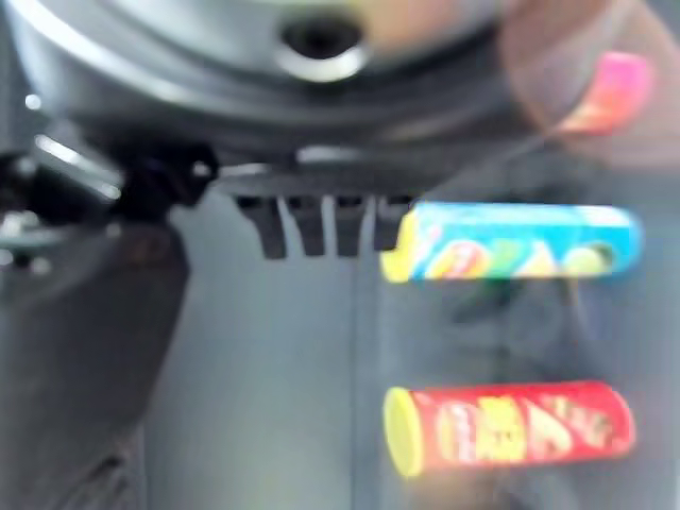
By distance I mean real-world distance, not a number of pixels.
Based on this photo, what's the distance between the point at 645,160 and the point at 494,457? The actual distance between the point at 645,160 and the point at 494,457 is close to 27.2 cm.
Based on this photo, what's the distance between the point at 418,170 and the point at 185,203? The actual distance between the point at 418,170 and the point at 185,203 is close to 5.2 cm.
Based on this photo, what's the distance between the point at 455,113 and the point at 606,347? The actual distance between the point at 455,113 and the point at 606,347 is close to 33.2 cm.
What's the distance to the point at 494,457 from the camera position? The distance between the lens and the point at 494,457 is 23.7 cm.
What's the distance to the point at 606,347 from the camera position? From where the picture was taken, the point at 606,347 is about 28.2 cm away.
